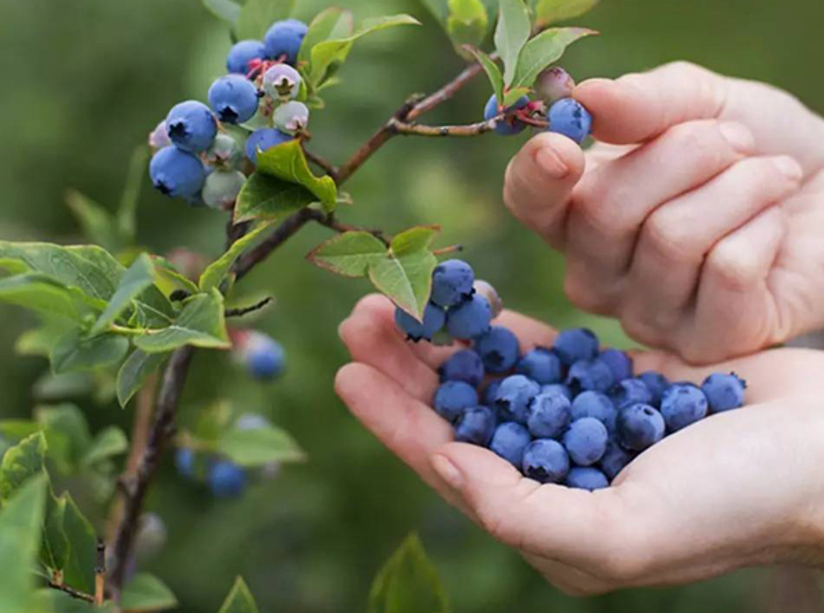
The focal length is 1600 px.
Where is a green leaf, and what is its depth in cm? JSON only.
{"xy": [192, 327], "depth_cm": 39.9}
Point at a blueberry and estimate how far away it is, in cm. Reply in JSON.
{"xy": [176, 172], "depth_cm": 44.8}
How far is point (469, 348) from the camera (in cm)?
53.0
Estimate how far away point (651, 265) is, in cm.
53.9
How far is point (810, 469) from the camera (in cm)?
47.4
